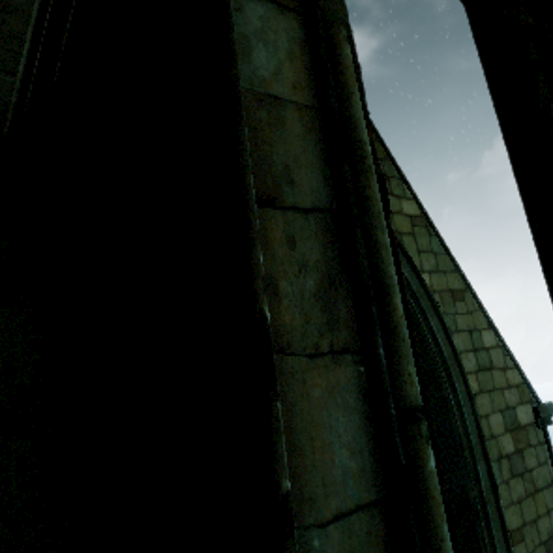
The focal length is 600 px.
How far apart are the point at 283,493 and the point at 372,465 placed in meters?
0.35

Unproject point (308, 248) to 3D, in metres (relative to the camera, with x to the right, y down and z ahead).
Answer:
(0.10, -0.10, 1.85)

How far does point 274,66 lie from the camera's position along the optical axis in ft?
6.41

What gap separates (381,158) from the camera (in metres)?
9.06

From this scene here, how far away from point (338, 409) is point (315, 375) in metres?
0.12

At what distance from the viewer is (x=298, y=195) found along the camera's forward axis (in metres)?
1.88

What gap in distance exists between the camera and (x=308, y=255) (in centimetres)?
184

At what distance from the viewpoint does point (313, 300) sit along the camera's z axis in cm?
181

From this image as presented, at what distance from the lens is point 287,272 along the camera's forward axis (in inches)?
69.9

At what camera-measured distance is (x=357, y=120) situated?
2.19 meters

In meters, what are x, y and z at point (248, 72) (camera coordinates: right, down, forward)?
(-0.09, -0.67, 1.87)

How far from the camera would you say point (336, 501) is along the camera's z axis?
1698 mm

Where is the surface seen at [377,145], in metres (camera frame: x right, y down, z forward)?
(1.60, -2.08, 9.07)

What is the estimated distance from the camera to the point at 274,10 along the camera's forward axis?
2027 millimetres
